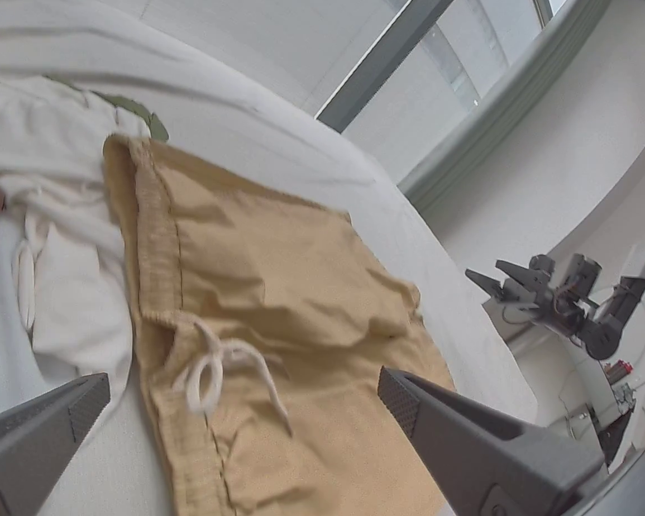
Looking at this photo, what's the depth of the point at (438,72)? The distance from the camera to the point at (438,72) is 54.3 inches.
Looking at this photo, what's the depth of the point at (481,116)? The distance from the camera to the point at (481,116) is 63.5 inches.
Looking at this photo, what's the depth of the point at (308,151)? The distance from the camera to the point at (308,151) is 28.9 inches.
